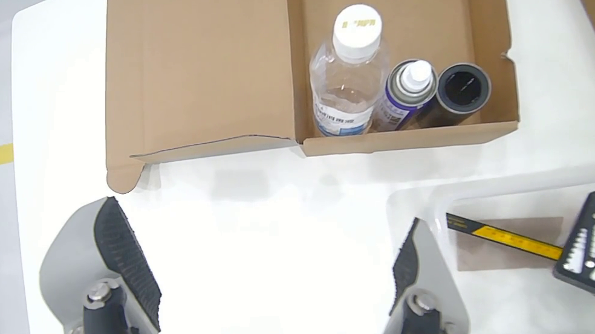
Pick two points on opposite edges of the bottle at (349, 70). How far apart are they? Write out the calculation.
True size ≈ 6.1 cm
Endpoints: (309, 70), (388, 70)
Apparent size = 388 - 309 = 79 px
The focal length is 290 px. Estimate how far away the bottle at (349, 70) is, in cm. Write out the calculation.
Distance from the camera = focal length * true size / apparent size = 290 * 6.1 / 79 = 22.4 cm
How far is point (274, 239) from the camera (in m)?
0.37
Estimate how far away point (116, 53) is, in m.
0.40
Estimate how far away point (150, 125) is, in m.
0.37
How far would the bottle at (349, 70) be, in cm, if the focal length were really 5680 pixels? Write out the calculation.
Distance from the camera = focal length * true size / apparent size = 5680 * 6.1 / 79 = 438.6 cm
